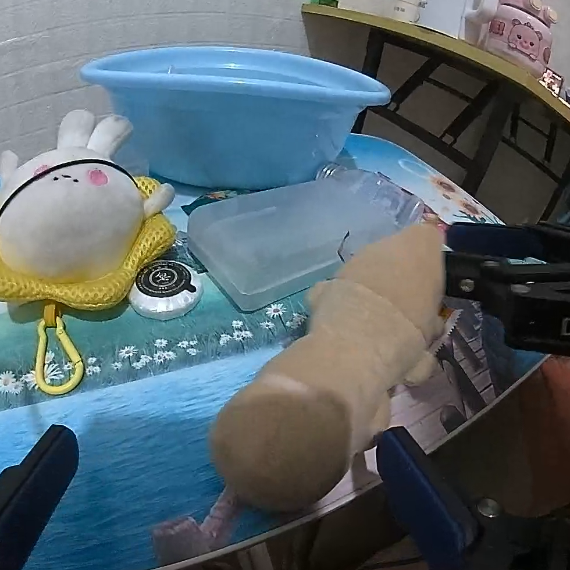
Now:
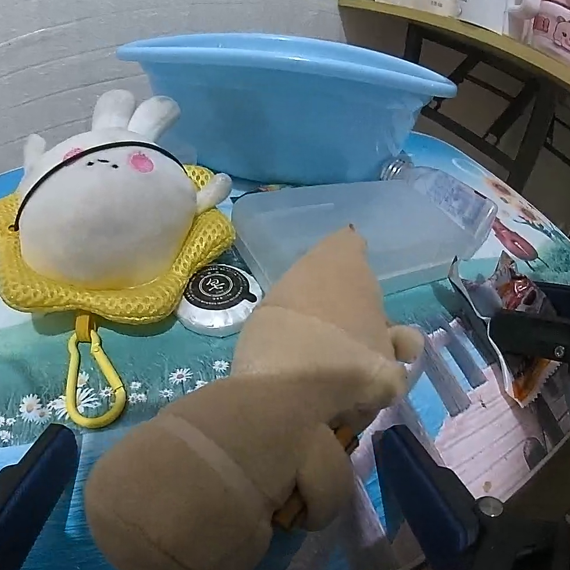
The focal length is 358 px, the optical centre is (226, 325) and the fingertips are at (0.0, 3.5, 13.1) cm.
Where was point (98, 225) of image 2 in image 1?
[62, 230]
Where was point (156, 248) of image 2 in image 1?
[109, 248]
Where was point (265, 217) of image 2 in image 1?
[221, 223]
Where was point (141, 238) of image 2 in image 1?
[97, 240]
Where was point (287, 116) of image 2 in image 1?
[228, 131]
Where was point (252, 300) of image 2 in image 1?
[191, 291]
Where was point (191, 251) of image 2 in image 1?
[139, 250]
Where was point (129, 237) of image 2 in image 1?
[88, 239]
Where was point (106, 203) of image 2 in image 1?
[69, 211]
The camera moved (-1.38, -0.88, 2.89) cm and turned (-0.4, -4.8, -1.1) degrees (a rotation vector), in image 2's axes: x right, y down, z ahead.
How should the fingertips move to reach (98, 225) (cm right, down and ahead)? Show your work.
Match in image 1: (62, 230)
Lens distortion: too large to triangulate
Estimated depth ≈ 12.1 cm
Right of the camera ≈ -4.7 cm
Down from the camera ≈ -3.6 cm
Offset = (right, down, depth) - fingertips = (-4.7, -3.6, 12.1) - (0.0, 3.5, 13.1) = (-4.7, -7.1, -1.0) cm
Between the fingers? no
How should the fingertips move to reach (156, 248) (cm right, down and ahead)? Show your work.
Match in image 1: (109, 248)
Lens distortion: too large to triangulate
Estimated depth ≈ 13.8 cm
Right of the camera ≈ -2.8 cm
Down from the camera ≈ -3.1 cm
Offset = (right, down, depth) - fingertips = (-2.8, -3.1, 13.8) - (0.0, 3.5, 13.1) = (-2.8, -6.6, 0.7) cm
Between the fingers? no
